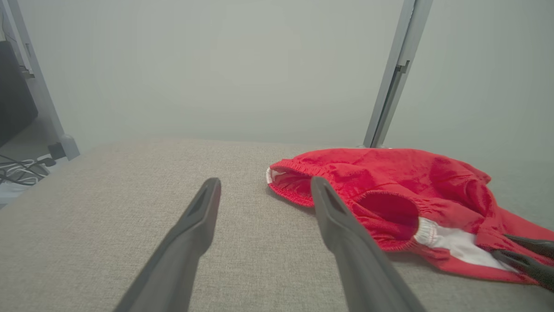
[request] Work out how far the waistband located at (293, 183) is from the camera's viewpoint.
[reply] 26.9 cm
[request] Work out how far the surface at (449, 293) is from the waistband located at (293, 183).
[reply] 17.2 cm
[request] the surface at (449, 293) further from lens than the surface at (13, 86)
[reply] no
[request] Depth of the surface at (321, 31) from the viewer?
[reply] 60.4 cm
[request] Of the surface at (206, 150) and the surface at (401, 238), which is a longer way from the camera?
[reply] the surface at (206, 150)
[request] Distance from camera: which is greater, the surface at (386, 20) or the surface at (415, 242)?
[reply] the surface at (386, 20)
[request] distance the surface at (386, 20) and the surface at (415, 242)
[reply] 61.2 cm
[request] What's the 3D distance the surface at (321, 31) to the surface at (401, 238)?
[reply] 55.9 cm
